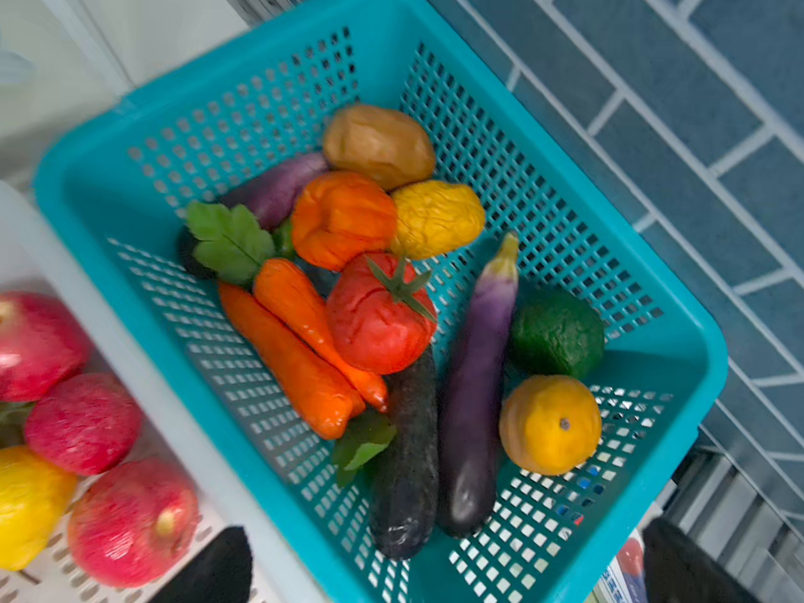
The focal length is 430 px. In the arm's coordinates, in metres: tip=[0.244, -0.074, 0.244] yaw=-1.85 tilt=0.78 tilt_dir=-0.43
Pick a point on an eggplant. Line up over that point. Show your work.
Eggplant: pixel (473, 401)
Where the gripper would land: (391, 480)
Gap right in the image ≈ 0.056 m
Gap up in the image ≈ 0.045 m
Image right, in the arm's axes = (cos(yaw), sin(yaw)) = (cos(-1.85), sin(-1.85)) = (-0.276, -0.961)
Image up, in the arm's axes = (-sin(yaw), cos(yaw)) = (0.961, -0.276)
Move = gap right × image right + gap up × image up = 0.056 × (-0.276, -0.961) + 0.045 × (0.961, -0.276) = (0.028, -0.066) m
Target = tip + move = (0.244, -0.074) + (0.028, -0.066) = (0.272, -0.140) m
Distance to move = √(0.028² + (-0.066)²) = 0.072 m
Lined up before moving (within 0.02 m)? 0.072 ≥ 0.02, so no
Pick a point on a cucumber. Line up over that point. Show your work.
Cucumber: pixel (405, 469)
Where the gripper would land: (391, 480)
Gap right in the image ≈ 0.009 m
Gap up in the image ≈ 0.006 m
Image right, in the arm's axes = (cos(yaw), sin(yaw)) = (cos(-1.85), sin(-1.85)) = (-0.276, -0.961)
Image up, in the arm's axes = (-sin(yaw), cos(yaw)) = (0.961, -0.276)
Move = gap right × image right + gap up × image up = 0.009 × (-0.276, -0.961) + 0.006 × (0.961, -0.276) = (0.003, -0.010) m
Target = tip + move = (0.244, -0.074) + (0.003, -0.010) = (0.247, -0.084) m
Distance to move = √(0.003² + (-0.010)²) = 0.010 m
Lined up before moving (within 0.02 m)? 0.010 < 0.02, so yes
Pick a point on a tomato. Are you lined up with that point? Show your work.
Tomato: pixel (381, 320)
Where the gripper would land: (391, 480)
Gap right in the image ≈ -0.009 m
Gap up in the image ≈ 0.086 m
Image right, in the arm's axes = (cos(yaw), sin(yaw)) = (cos(-1.85), sin(-1.85)) = (-0.276, -0.961)
Image up, in the arm's axes = (-sin(yaw), cos(yaw)) = (0.961, -0.276)
Move = gap right × image right + gap up × image up = -0.009 × (-0.276, -0.961) + 0.086 × (0.961, -0.276) = (0.085, -0.015) m
Target = tip + move = (0.244, -0.074) + (0.085, -0.015) = (0.329, -0.089) m
Distance to move = √(0.085² + (-0.015)²) = 0.086 m
Lined up (within 0.02 m)? 0.086 ≥ 0.02, so no
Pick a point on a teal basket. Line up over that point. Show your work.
Teal basket: pixel (246, 113)
Where the gripper would land: (391, 480)
Gap right in the image ≈ -0.106 m
Gap up in the image ≈ 0.220 m
Image right, in the arm's axes = (cos(yaw), sin(yaw)) = (cos(-1.85), sin(-1.85)) = (-0.276, -0.961)
Image up, in the arm's axes = (-sin(yaw), cos(yaw)) = (0.961, -0.276)
Move = gap right × image right + gap up × image up = -0.106 × (-0.276, -0.961) + 0.220 × (0.961, -0.276) = (0.241, 0.041) m
Target = tip + move = (0.244, -0.074) + (0.241, 0.041) = (0.485, -0.033) m
Distance to move = √(0.241² + 0.041²) = 0.244 m
Lined up before moving (within 0.02 m)? 0.244 ≥ 0.02, so no
